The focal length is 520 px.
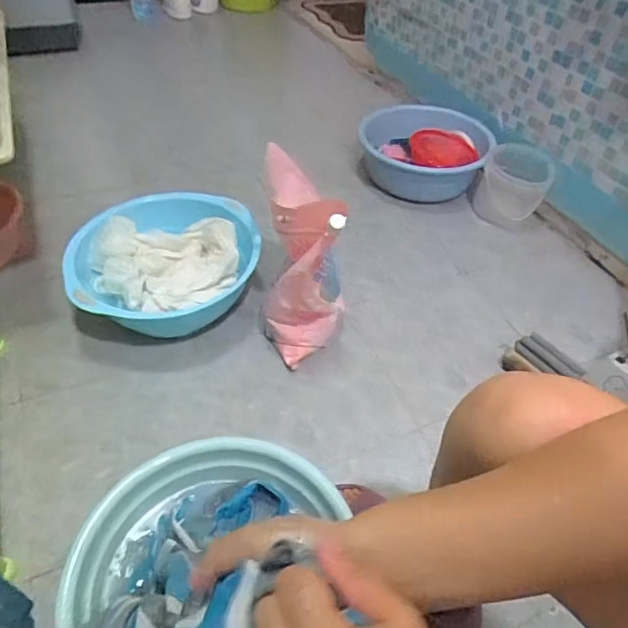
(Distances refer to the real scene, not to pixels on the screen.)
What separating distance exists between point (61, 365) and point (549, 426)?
844mm

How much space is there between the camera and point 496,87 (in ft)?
4.530

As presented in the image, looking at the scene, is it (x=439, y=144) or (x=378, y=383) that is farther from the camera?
(x=439, y=144)

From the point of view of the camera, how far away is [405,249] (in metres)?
1.199

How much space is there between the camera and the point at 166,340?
38.88 inches

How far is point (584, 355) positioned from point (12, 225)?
122.6 cm

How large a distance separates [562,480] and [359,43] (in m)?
2.215

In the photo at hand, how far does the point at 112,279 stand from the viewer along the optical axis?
983 mm

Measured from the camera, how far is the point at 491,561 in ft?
0.892

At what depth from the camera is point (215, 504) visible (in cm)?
69.5

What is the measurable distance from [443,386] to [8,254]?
949 millimetres

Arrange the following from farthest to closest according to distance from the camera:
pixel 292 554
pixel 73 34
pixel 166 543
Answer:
pixel 73 34
pixel 166 543
pixel 292 554

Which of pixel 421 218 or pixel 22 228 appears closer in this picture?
pixel 22 228

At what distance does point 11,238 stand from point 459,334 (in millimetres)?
972

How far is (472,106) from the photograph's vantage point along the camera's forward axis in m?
1.447

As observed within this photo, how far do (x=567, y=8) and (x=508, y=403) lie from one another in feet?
3.655

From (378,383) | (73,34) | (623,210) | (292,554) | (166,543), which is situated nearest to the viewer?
(292,554)

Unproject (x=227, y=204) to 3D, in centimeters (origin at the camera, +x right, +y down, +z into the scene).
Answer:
(-18.5, -23.3, 109.6)

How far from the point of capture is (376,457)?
82.6cm

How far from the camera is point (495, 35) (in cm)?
138.9

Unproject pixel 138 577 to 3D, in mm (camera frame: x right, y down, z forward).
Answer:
(-215, 322, 629)

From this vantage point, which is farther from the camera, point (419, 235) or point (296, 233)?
point (419, 235)

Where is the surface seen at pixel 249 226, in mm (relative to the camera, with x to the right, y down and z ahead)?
(-131, -179, 1055)
